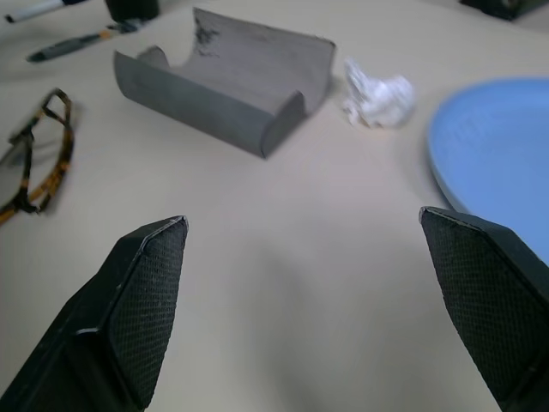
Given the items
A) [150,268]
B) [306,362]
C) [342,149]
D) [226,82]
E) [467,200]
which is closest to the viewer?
[150,268]

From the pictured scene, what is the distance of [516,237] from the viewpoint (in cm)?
7.0

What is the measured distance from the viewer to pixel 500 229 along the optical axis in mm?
72

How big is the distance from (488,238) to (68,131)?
0.898 ft

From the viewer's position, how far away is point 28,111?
275mm

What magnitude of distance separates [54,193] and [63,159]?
0.101 ft

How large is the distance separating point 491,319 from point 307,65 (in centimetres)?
24.8

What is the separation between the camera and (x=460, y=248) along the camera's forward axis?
0.080 m

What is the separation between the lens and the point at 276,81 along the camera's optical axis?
0.284 m

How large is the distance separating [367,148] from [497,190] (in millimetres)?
83

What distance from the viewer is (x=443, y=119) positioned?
0.755 ft

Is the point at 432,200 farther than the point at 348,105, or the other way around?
the point at 348,105

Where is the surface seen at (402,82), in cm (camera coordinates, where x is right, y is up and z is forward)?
(9.6, 9.1, 24.8)

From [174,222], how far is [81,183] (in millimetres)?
166

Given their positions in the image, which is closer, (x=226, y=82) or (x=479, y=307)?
(x=479, y=307)

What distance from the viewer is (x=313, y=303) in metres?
0.159

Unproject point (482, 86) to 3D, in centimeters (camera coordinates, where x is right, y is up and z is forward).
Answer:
(15.6, 8.9, 24.8)

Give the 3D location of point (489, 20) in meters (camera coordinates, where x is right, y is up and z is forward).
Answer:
(0.252, 0.216, 0.389)

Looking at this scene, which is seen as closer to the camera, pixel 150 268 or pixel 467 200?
pixel 150 268

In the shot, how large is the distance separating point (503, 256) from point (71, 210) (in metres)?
0.217

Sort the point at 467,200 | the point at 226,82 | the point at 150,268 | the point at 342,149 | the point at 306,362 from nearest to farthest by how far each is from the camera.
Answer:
1. the point at 150,268
2. the point at 306,362
3. the point at 467,200
4. the point at 342,149
5. the point at 226,82

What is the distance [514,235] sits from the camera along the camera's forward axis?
2.77 inches

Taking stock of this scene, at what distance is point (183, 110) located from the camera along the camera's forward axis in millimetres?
253
